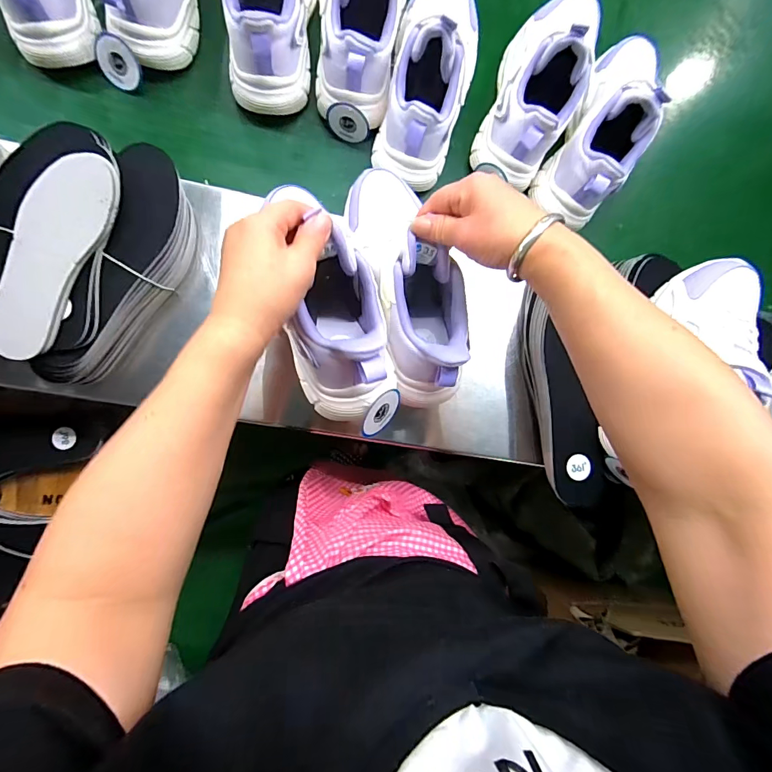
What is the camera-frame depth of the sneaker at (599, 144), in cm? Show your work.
Edges: (654, 45), (563, 220)
True size across the view ~ 21.6 cm
Size in the image = sqrt((654 - 563)**2 + (220 - 45)**2) = 197 px
Focal length ~ 410 px
Depth = focal length * true size / size in the image = 410 * 21.6 / 197 = 45.0 cm
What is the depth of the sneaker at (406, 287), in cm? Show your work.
Edges: (377, 169), (449, 399)
True size across the view ~ 22.1 cm
Size in the image = sqrt((449 - 377)**2 + (399 - 169)**2) = 241 px
Depth = focal length * true size / size in the image = 410 * 22.1 / 241 = 37.6 cm
